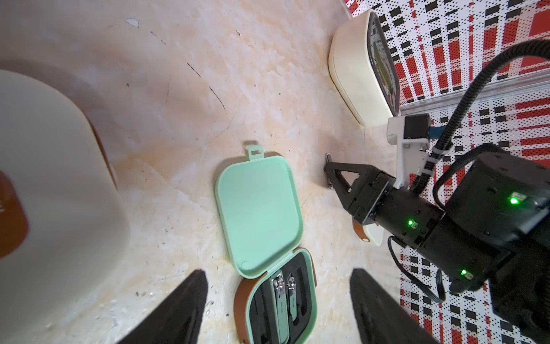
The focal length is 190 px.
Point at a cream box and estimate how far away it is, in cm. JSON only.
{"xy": [355, 68], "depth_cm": 31.2}
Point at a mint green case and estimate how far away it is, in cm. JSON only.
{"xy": [258, 208], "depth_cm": 21.0}
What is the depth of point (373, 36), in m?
0.313
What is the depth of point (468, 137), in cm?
65.1
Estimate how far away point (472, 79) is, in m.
0.612
